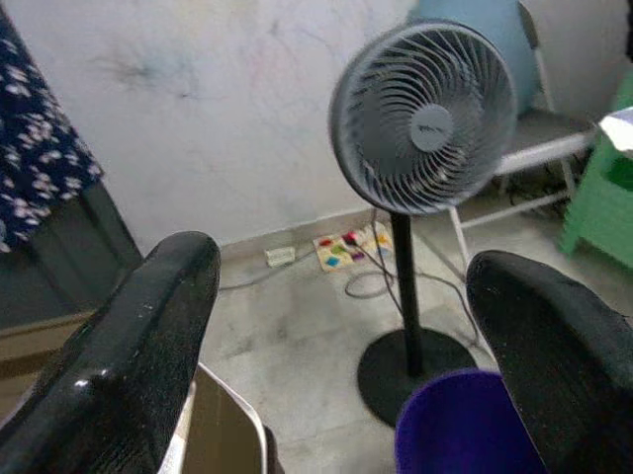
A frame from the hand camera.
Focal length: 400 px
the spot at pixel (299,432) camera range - 92.9 centimeters.
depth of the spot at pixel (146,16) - 108.3 centimeters.
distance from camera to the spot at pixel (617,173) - 102.3 centimeters.
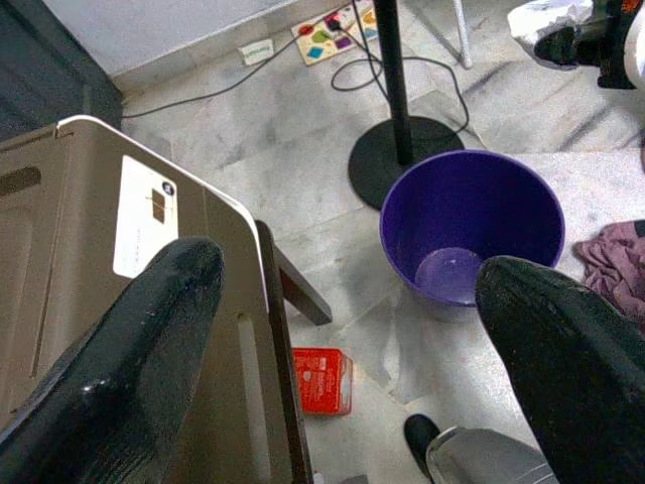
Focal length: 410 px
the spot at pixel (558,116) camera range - 98.6 centimeters.
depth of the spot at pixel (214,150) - 118.1 centimeters.
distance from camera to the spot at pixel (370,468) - 78.8 centimeters.
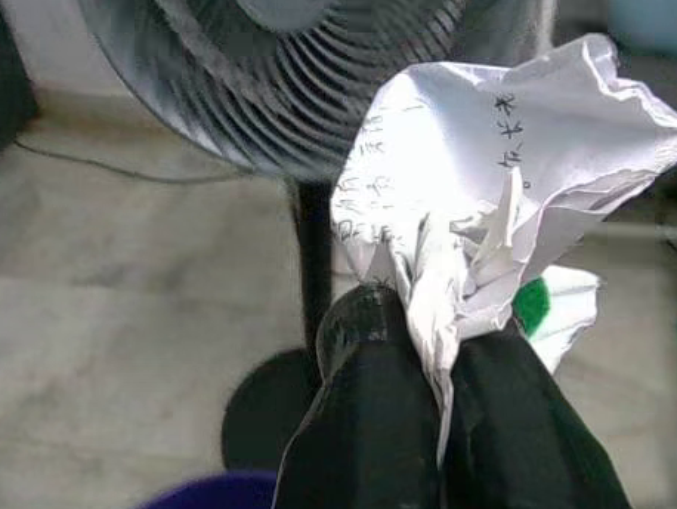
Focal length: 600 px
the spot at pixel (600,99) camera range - 8.4 centimeters.
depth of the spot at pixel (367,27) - 35.0 centimeters.
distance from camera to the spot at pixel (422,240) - 9.1 centimeters.
